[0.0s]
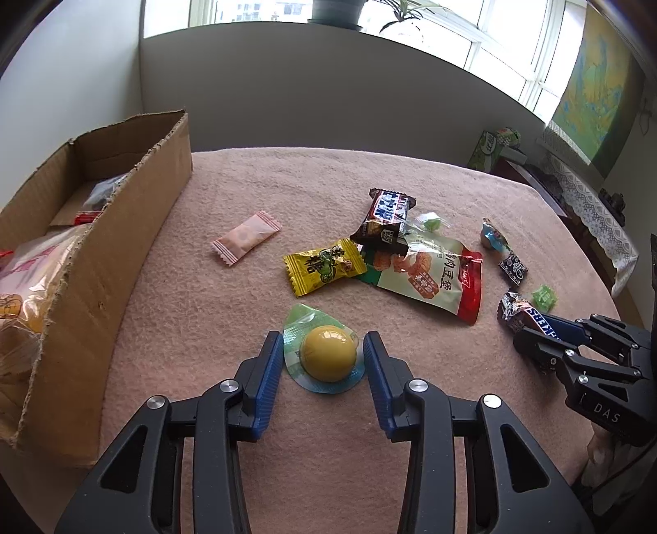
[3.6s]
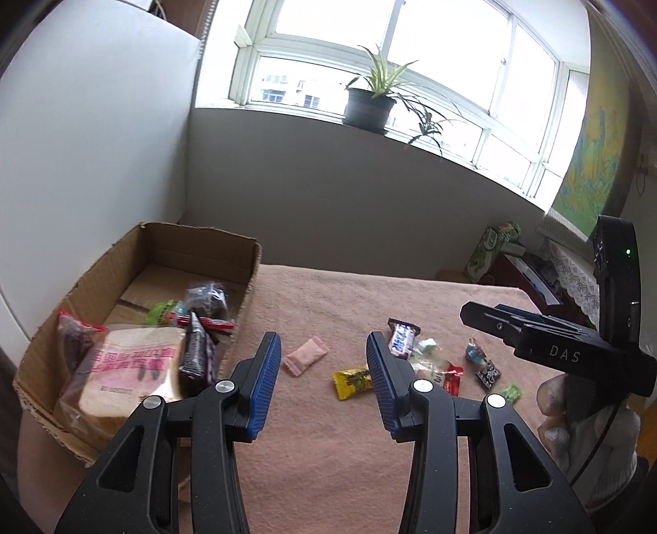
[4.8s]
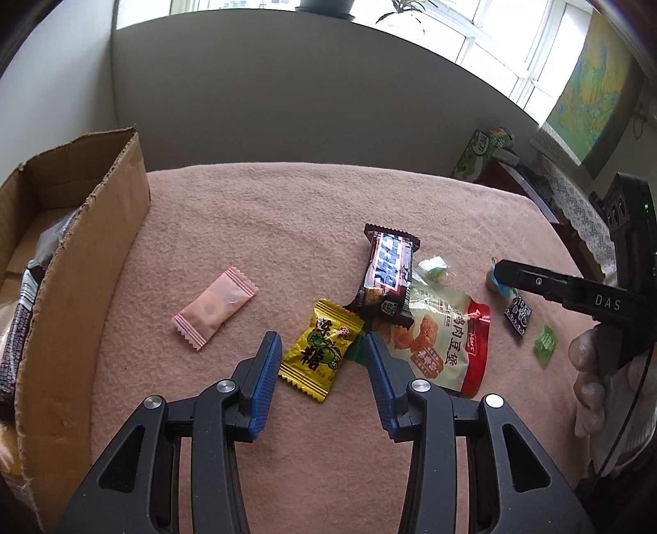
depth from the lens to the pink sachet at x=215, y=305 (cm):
12.2
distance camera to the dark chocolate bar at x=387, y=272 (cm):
13.6
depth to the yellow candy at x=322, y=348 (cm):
12.0
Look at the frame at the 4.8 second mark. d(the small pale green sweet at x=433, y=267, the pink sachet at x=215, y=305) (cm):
14.1
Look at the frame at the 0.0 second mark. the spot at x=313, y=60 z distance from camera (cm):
46.3
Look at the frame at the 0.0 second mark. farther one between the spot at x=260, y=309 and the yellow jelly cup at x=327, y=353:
spot at x=260, y=309
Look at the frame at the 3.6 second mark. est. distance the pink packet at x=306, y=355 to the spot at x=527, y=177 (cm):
236.5
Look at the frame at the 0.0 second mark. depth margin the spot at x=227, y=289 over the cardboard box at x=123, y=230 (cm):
3.6
